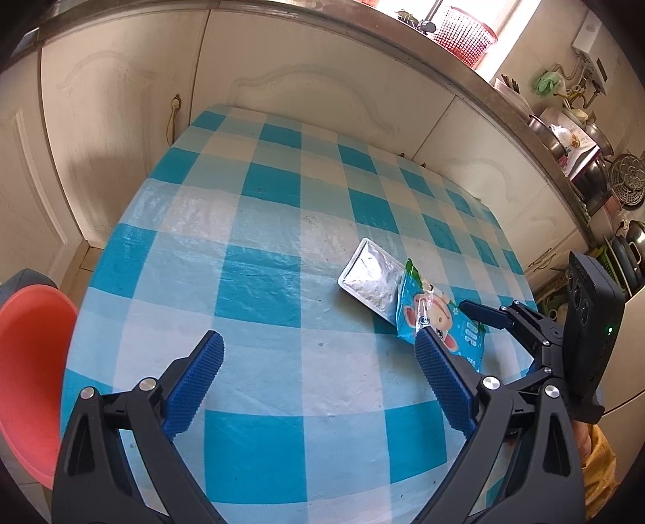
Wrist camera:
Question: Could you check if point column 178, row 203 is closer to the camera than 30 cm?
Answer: Yes.

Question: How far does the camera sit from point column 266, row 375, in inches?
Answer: I'd say 5.2 in.

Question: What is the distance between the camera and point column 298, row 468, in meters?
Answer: Close to 0.103 m.

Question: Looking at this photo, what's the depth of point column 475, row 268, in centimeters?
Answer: Roughly 29.0 cm from the viewpoint.

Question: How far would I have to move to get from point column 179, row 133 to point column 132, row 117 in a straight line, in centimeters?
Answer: My estimate is 10.9 cm.

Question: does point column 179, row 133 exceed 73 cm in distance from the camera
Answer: No.

